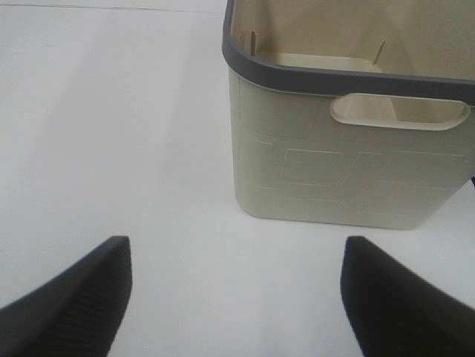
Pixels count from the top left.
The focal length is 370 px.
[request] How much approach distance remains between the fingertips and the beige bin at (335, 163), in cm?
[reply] 18.9 centimetres
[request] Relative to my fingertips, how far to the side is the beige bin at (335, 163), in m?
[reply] right 0.086 metres
